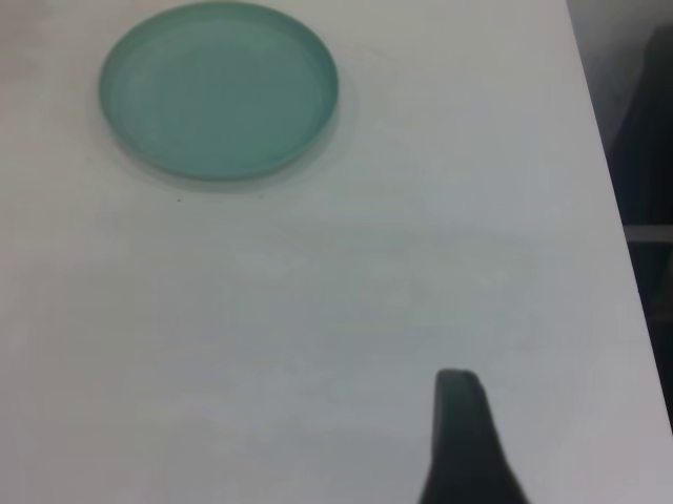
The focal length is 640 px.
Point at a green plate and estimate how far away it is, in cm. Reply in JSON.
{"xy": [221, 91], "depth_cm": 56.3}
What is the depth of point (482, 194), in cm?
53.0
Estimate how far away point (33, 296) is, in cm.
46.1
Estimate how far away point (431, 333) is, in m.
0.47
